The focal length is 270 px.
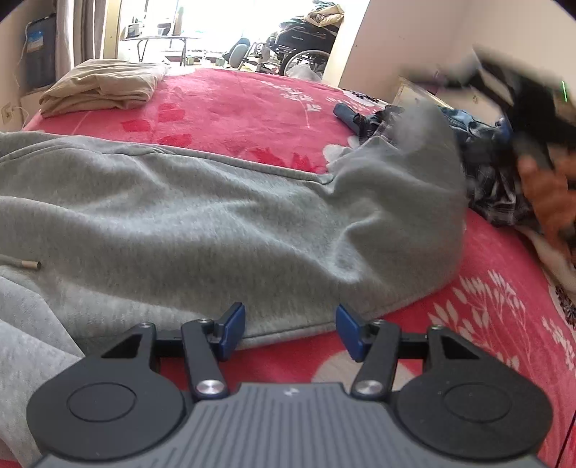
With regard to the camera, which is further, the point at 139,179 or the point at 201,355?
the point at 139,179

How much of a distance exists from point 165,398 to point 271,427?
2.7 centimetres

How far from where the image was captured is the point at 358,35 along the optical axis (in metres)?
1.28

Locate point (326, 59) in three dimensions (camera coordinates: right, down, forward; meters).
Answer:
(0.269, -1.420, 1.676)

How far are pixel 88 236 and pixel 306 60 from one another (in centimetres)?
217.8

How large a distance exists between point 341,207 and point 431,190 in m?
0.09

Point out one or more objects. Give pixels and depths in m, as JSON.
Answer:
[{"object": "wheelchair", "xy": [306, 40], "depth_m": 1.609}, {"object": "folded beige garment", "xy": [101, 86], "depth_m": 0.289}, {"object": "red blanket", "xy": [486, 324], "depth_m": 0.223}, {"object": "grey hoodie", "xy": [202, 223], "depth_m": 0.187}]

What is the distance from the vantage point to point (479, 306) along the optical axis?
0.781 feet

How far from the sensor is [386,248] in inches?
8.60

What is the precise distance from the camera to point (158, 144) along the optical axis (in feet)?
0.95

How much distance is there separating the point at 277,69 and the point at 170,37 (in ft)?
3.06

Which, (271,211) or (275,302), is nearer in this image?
(275,302)

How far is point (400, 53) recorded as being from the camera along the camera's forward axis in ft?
4.49

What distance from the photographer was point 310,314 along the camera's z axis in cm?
17.6

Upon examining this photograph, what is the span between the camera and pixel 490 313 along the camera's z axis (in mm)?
236

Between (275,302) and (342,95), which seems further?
(342,95)

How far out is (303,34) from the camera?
1570 mm

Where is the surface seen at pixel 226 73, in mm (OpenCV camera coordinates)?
(-162, -426, 553)
